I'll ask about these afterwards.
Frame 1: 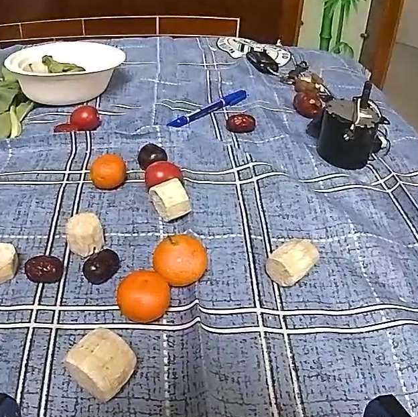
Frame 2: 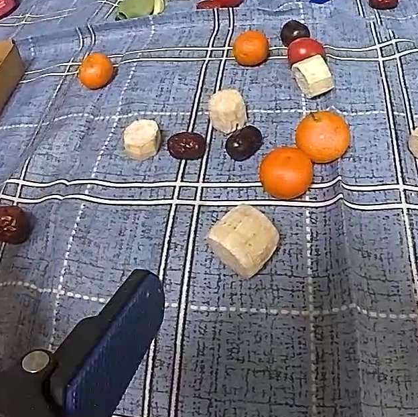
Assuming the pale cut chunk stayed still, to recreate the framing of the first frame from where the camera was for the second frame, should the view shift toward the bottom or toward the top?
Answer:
Toward the top.
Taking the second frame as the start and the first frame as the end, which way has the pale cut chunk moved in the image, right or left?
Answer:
Left.
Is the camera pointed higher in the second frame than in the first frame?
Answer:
No.
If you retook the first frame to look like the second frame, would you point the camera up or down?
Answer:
Down.
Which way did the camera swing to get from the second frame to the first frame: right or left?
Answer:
Right.
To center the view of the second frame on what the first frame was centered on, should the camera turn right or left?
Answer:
Right.
